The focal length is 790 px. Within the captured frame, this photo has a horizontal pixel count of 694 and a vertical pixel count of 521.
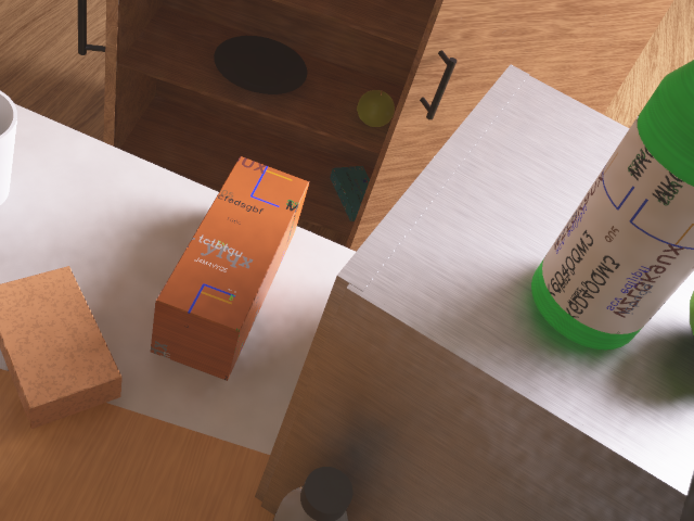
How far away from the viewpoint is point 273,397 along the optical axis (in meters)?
0.680

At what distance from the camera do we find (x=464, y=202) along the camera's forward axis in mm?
477

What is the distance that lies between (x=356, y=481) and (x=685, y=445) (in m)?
0.213

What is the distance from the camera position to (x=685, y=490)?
0.381 m

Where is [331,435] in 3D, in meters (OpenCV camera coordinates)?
(-0.010, 0.112, 0.503)

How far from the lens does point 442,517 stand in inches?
19.52

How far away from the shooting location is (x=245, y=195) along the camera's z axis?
0.722m

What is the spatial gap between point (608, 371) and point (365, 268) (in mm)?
140

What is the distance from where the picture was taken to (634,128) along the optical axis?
362 millimetres

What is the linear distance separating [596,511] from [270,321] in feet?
1.249

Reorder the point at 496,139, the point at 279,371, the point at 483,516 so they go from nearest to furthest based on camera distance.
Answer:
the point at 483,516 → the point at 496,139 → the point at 279,371

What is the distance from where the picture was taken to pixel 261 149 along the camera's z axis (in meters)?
1.881

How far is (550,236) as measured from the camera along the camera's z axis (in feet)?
1.564

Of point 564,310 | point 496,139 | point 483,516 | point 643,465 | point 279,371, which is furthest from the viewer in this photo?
point 279,371

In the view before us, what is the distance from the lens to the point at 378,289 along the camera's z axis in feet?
1.363

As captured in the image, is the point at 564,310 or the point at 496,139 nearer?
the point at 564,310

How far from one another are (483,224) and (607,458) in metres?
0.151

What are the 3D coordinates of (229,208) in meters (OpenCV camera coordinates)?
(-0.106, -0.046, 0.707)

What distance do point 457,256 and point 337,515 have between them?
17.0 centimetres

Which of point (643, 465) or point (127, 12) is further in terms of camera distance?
point (127, 12)

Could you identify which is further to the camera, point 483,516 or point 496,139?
point 496,139

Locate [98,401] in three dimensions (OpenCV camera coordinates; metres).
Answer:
(-0.199, 0.112, 0.630)

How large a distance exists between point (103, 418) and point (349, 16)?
0.983m
